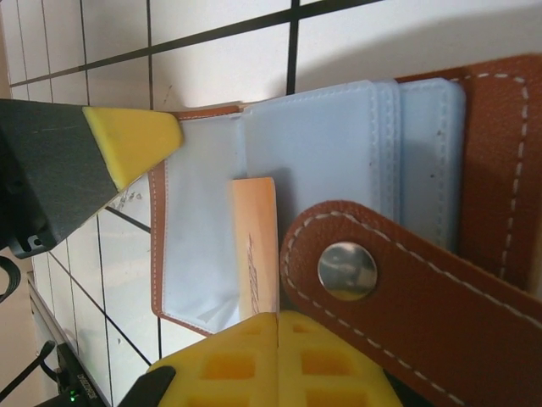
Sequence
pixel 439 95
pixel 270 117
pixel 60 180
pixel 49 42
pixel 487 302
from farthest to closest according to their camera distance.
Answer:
pixel 49 42, pixel 60 180, pixel 270 117, pixel 439 95, pixel 487 302

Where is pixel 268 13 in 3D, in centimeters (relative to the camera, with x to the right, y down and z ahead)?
(-0.1, -6.6, 11.3)

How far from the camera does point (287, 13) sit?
10.8 centimetres

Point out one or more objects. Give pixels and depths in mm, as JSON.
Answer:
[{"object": "credit card", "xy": [254, 246], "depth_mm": 103}, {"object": "round metal stud", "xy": [347, 271], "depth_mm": 53}]

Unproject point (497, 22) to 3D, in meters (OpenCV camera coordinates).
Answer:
(0.048, -0.039, 0.070)

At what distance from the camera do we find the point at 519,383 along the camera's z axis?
0.143ft

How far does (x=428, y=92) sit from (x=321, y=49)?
0.045 meters

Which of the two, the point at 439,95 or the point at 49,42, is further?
the point at 49,42

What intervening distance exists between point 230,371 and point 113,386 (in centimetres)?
29.8

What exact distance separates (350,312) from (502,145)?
42mm

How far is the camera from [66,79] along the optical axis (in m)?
0.277

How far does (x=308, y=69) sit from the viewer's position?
10.5 cm

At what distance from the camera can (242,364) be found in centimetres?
7.0

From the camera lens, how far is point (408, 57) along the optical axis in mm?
83

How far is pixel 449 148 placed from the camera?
0.066 meters

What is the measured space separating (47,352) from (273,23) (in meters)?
0.458

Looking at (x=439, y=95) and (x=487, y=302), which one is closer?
(x=487, y=302)

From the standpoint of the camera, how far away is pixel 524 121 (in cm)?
6.0
